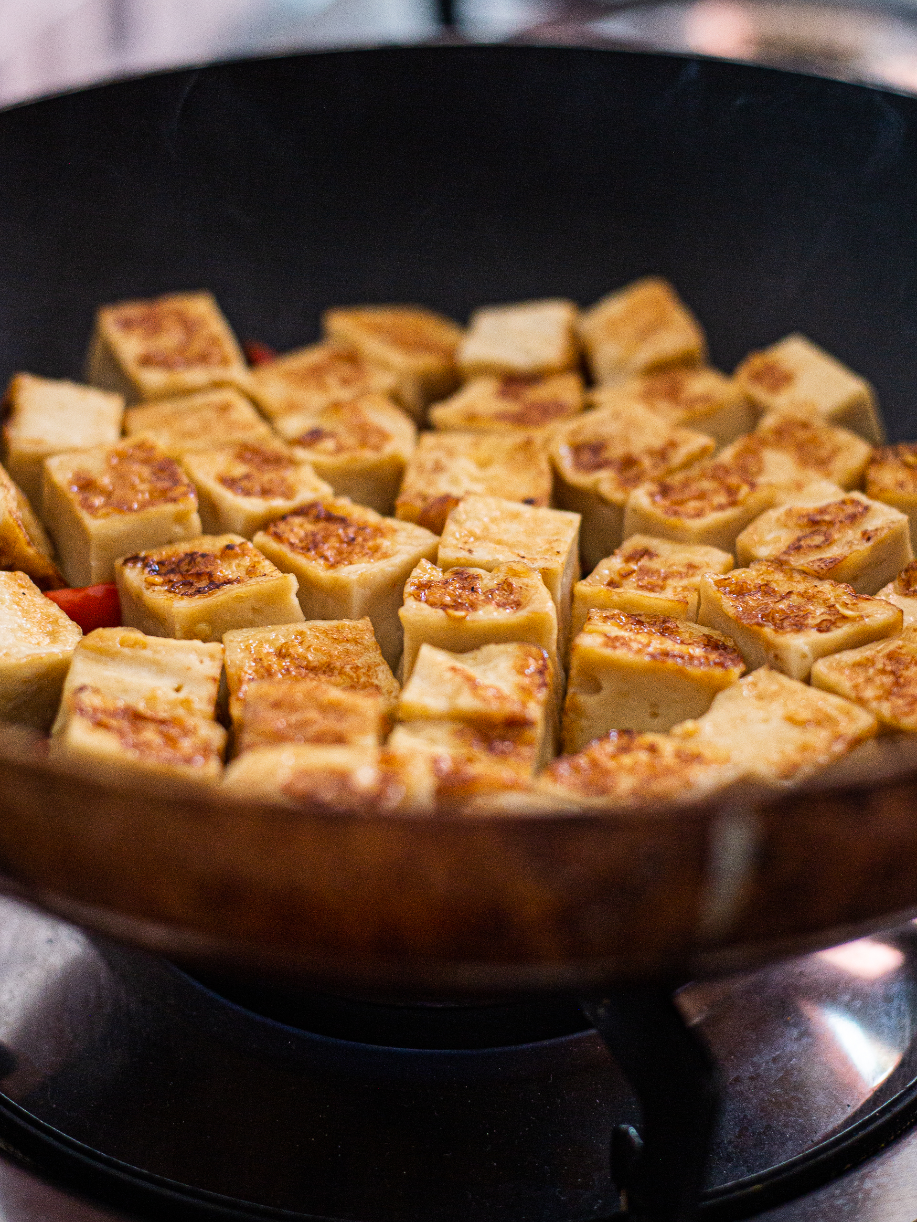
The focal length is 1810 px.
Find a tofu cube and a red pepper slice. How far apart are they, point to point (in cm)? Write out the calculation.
Tofu cube: at (793, 616), depth ≈ 28.7 cm
Red pepper slice: at (90, 605), depth ≈ 30.6 cm
Gap across the image ≈ 11.5 cm
Depth gap = 30.6 - 28.7 = 1.9 cm
Distance = sqrt(gap across the image^2 + depth gap^2) = sqrt(11.5^2 + 1.9^2) = 11.7 cm
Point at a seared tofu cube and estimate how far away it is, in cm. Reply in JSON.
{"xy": [637, 771], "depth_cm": 25.4}
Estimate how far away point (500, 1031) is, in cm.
29.0
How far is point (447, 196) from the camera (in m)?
0.402
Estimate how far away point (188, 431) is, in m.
0.339
